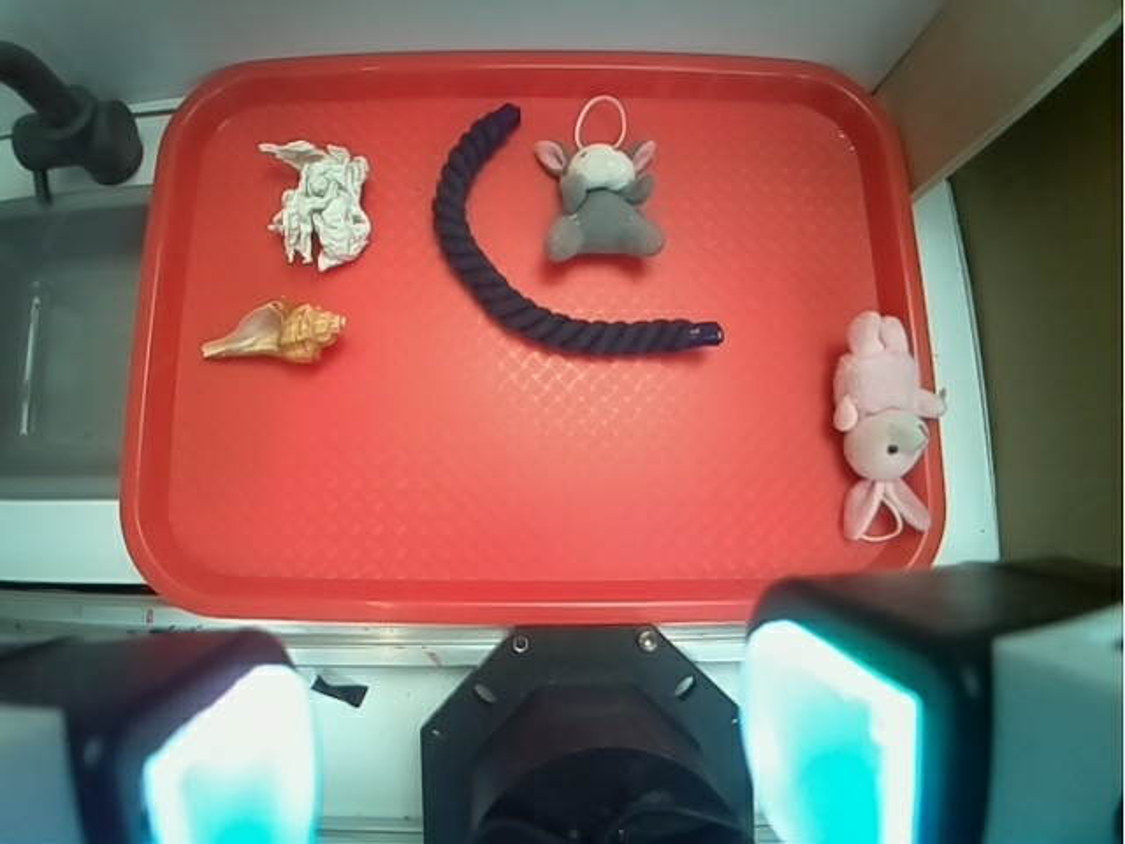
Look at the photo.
> Does the width of the red tray at (528, 528) exceed 20 cm?
Yes
> Measure how far the pink plush at (883, 422) and the white paper at (320, 206) are from each other. Reply in plain English.
The 3D distance between the pink plush at (883, 422) and the white paper at (320, 206) comes to 31.0 cm.
> From the red tray at (528, 528), how far is the tan seashell at (276, 331)? Reply in plain English.
Measured in 3D, the distance from the red tray at (528, 528) to the tan seashell at (276, 331) is 16.0 cm.
